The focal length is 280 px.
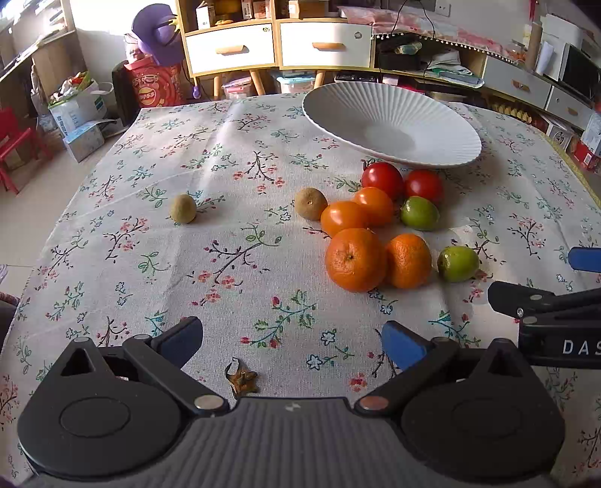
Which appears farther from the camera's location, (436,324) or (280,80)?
(280,80)

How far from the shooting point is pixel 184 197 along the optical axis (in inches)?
8.83

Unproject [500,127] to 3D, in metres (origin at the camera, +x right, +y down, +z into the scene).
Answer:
(0.355, -0.219, 0.338)

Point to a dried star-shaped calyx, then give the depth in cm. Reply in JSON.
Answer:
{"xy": [242, 379], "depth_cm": 15.1}

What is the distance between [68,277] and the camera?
20.3cm

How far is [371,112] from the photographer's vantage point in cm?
31.5

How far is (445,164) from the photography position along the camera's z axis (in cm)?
20.4

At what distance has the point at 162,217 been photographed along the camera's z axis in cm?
24.0

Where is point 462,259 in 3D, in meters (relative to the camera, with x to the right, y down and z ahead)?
(0.120, 0.002, 0.171)

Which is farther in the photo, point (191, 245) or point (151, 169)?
point (151, 169)

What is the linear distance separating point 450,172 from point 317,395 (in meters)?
0.26

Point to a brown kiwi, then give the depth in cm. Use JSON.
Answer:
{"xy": [310, 203], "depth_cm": 21.4}

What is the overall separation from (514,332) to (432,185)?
0.14m

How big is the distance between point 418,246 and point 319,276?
0.07 metres

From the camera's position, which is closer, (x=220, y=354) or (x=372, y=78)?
(x=220, y=354)

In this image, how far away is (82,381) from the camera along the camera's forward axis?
0.06 metres

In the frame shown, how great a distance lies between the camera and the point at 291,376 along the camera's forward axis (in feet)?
0.51

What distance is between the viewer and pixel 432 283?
0.18 metres

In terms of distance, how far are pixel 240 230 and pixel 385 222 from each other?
116 millimetres
